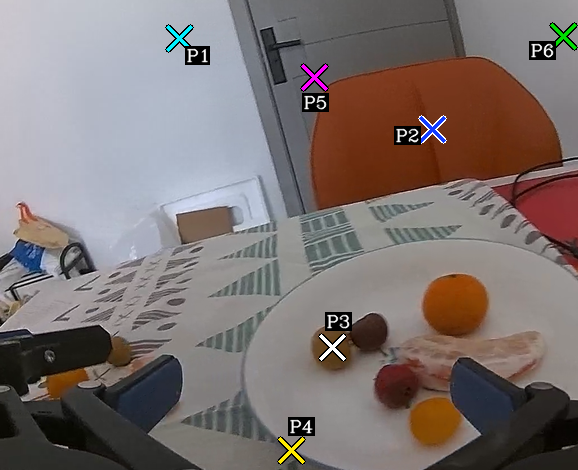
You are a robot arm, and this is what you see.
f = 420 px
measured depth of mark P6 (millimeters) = 835
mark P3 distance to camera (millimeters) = 249
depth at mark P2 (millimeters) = 761
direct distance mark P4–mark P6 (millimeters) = 1153
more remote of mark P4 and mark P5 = mark P5
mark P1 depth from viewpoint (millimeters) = 1563
